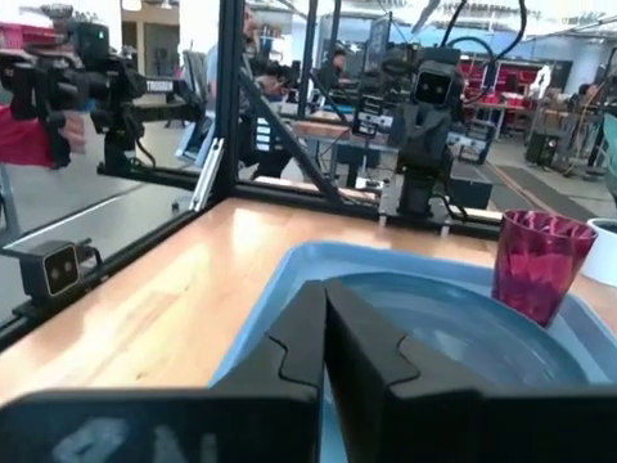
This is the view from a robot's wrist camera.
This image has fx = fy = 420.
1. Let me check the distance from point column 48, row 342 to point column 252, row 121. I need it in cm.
57.0 centimetres
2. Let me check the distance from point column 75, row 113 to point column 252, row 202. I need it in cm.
33.8 centimetres
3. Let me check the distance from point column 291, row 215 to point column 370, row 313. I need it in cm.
67.2 centimetres
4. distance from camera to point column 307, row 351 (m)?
0.069 metres
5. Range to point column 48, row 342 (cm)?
36.7 centimetres
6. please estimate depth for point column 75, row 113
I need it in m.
0.660 metres
